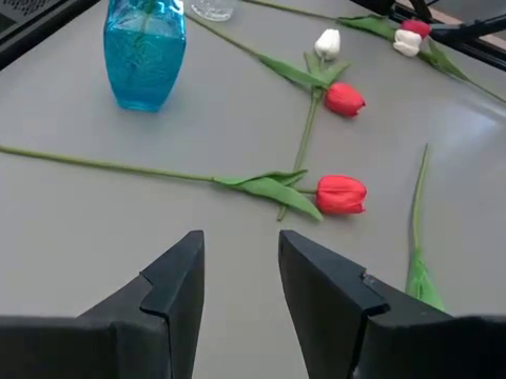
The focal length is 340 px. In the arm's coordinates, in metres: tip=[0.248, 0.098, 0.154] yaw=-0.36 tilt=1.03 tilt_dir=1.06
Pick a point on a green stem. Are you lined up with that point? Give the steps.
Green stem: pixel (315, 95)
Going straight down, the gripper lands at: (173, 358)
Offset right in the image ≈ 0.154 m
Offset up in the image ≈ 0.303 m
Image right, in the arm's axes = (cos(yaw), sin(yaw)) = (cos(-0.36), sin(-0.36)) = (0.936, -0.352)
Image up, in the arm's axes = (-sin(yaw), cos(yaw)) = (0.352, 0.936)
Move = offset right × image right + offset up × image up = 0.154 × (0.936, -0.352) + 0.303 × (0.352, 0.936) = (0.251, 0.229) m
Goal = tip + move = (0.248, 0.098) + (0.251, 0.229) = (0.499, 0.327) m
Length of the move = √(0.251² + 0.229²) = 0.340 m
Lined up (within 0.02 m)? 0.340 ≥ 0.02, so no
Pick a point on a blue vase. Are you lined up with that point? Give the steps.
Blue vase: pixel (143, 27)
Going straight down, the gripper lands at: (173, 358)
Offset right in the image ≈ -0.053 m
Offset up in the image ≈ 0.215 m
Image right, in the arm's axes = (cos(yaw), sin(yaw)) = (cos(-0.36), sin(-0.36)) = (0.936, -0.352)
Image up, in the arm's axes = (-sin(yaw), cos(yaw)) = (0.352, 0.936)
Move = offset right × image right + offset up × image up = -0.053 × (0.936, -0.352) + 0.215 × (0.352, 0.936) = (0.026, 0.220) m
Goal = tip + move = (0.248, 0.098) + (0.026, 0.220) = (0.274, 0.318) m
Length of the move = √(0.026² + 0.220²) = 0.222 m
Lined up (within 0.02 m)? 0.222 ≥ 0.02, so no
